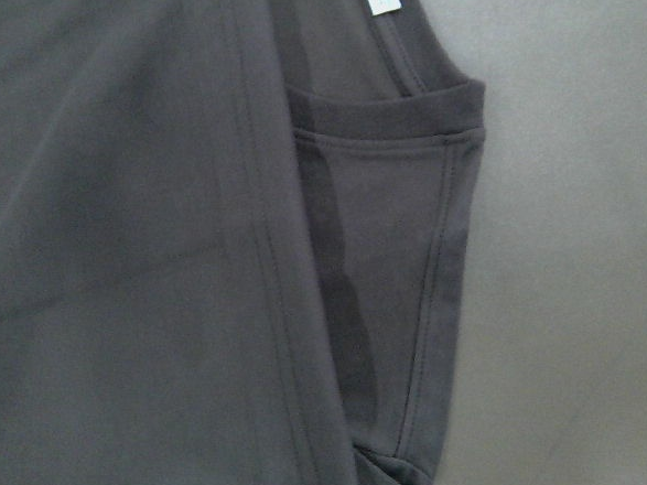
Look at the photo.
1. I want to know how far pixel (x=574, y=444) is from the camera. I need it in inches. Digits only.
7.3
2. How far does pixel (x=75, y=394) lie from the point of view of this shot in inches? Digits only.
8.8
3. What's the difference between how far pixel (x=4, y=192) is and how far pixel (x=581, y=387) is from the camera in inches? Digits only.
2.1
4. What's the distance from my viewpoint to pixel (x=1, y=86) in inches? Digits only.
9.8
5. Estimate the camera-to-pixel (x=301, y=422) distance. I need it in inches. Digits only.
8.0
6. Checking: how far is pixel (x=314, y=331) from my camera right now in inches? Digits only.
8.1
